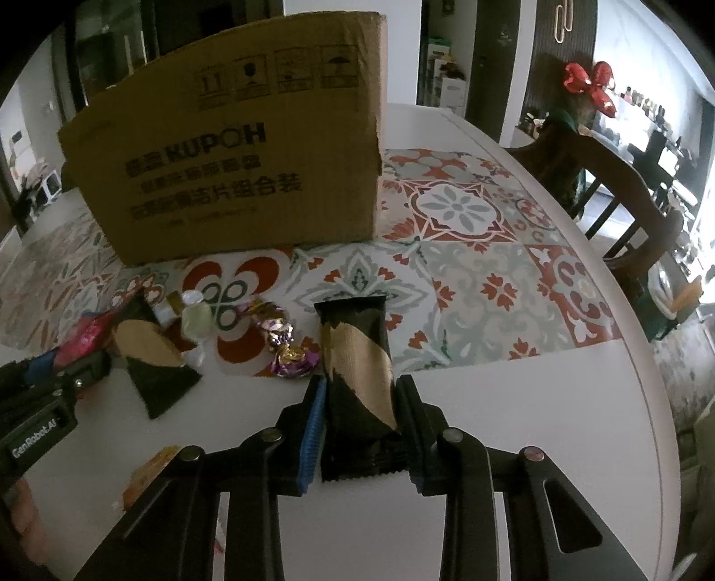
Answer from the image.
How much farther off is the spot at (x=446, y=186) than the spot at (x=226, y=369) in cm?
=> About 11.6 cm
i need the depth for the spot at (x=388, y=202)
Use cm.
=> About 22.8 cm
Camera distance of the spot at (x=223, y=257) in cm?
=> About 18.9 cm
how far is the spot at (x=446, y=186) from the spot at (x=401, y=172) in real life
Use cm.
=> About 4.9 cm
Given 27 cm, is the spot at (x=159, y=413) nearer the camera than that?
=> Yes
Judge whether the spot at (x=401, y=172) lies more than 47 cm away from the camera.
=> No
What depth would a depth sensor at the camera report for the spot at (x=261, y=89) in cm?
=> About 10.3 cm
